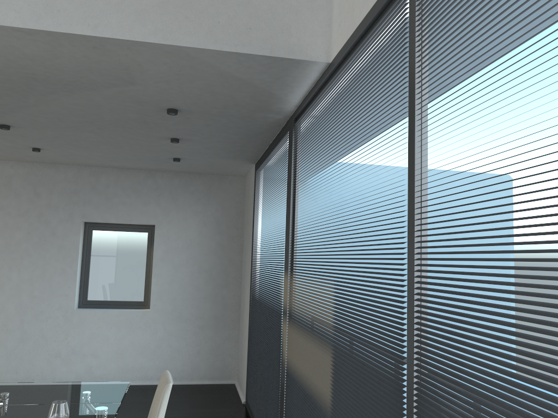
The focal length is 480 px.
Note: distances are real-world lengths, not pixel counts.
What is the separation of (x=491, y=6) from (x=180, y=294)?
18.1 ft

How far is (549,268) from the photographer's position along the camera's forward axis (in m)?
1.00

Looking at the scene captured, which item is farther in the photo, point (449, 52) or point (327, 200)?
point (327, 200)

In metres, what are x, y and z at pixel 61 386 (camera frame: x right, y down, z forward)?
(-1.40, 1.14, 3.11)

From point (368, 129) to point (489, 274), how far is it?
1.03 metres

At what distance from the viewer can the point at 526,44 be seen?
1107 mm

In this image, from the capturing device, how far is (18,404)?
270 centimetres

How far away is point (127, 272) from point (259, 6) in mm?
4547

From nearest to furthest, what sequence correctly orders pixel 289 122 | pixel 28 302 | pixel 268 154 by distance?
1. pixel 289 122
2. pixel 268 154
3. pixel 28 302

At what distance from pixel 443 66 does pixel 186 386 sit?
550 cm

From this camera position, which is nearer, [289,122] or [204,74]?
[204,74]

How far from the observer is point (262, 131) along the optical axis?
166 inches

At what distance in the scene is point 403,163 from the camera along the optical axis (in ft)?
5.80

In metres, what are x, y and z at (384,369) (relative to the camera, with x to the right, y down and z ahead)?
(0.39, 0.59, 1.78)

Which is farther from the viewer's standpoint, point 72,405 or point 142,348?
point 142,348

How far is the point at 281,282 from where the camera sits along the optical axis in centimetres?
370

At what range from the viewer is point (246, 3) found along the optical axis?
8.67 ft

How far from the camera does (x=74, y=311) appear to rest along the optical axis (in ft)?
19.5

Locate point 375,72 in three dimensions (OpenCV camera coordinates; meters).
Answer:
(0.40, -0.57, 2.01)

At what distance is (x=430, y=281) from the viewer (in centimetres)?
148

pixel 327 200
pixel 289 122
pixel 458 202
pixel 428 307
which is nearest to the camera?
pixel 458 202

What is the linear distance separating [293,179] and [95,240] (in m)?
3.72

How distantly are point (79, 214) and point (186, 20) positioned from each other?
4171 mm
